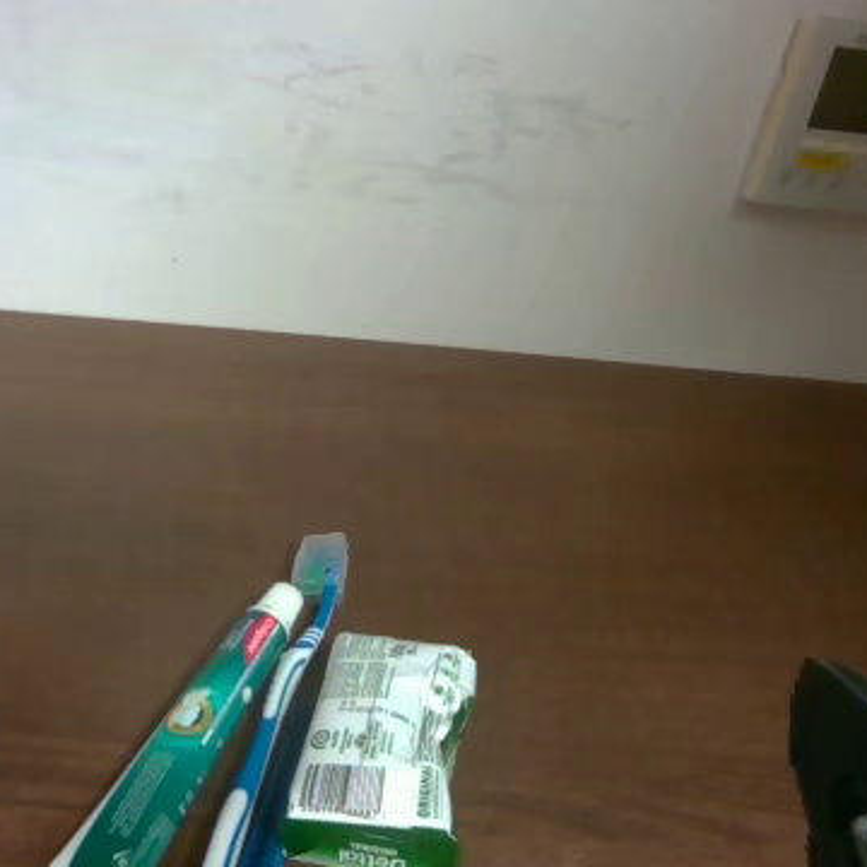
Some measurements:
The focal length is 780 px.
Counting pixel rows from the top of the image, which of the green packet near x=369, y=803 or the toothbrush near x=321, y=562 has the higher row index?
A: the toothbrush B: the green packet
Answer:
B: the green packet
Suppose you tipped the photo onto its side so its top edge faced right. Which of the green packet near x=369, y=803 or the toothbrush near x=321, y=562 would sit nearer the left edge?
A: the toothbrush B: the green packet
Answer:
B: the green packet
